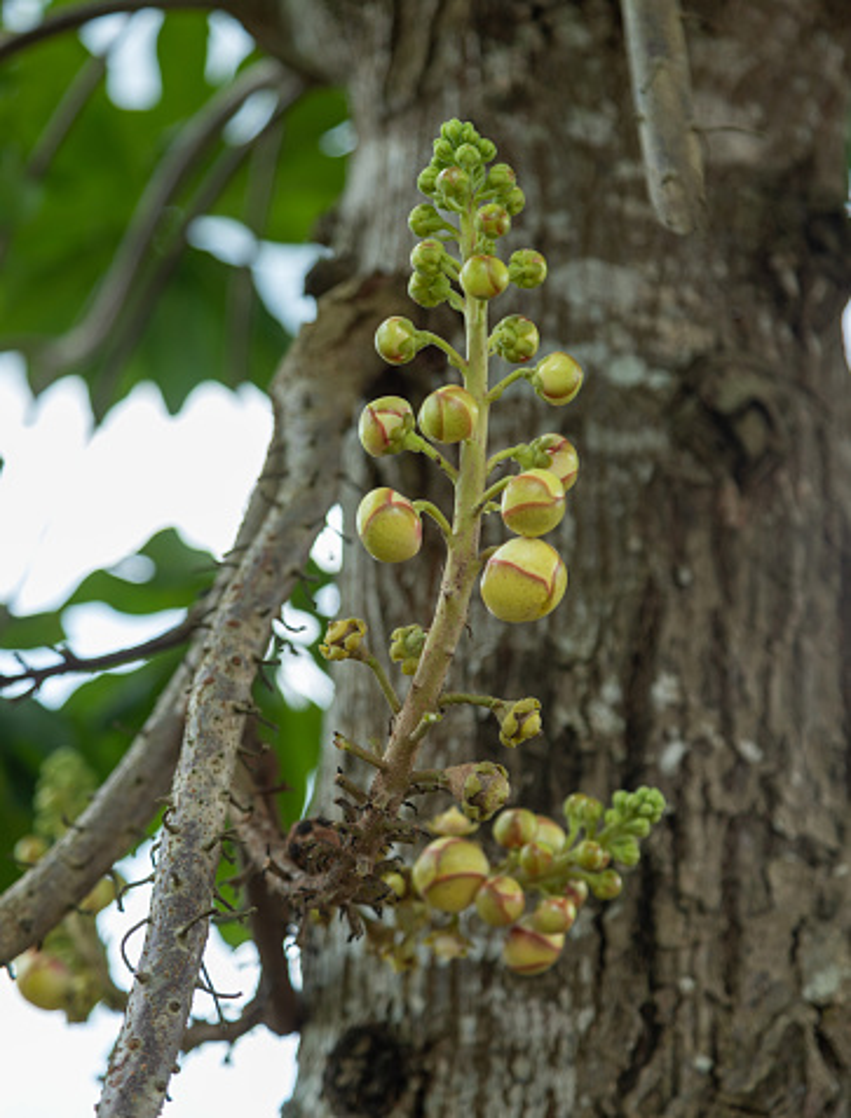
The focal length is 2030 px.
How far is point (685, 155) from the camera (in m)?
0.76
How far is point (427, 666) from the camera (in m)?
0.61
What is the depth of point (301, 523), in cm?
78.9
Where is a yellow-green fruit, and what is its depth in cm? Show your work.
Position in the image: (523, 580)
Edges: (491, 610), (556, 551)
Size in the image = sqrt((556 - 491)^2 + (610 - 551)^2) = 88 px
Physical size: about 2.6 cm
Depth = focal length * physical size / size in the image = 2030 * 2.6 / 88 = 60.0 cm
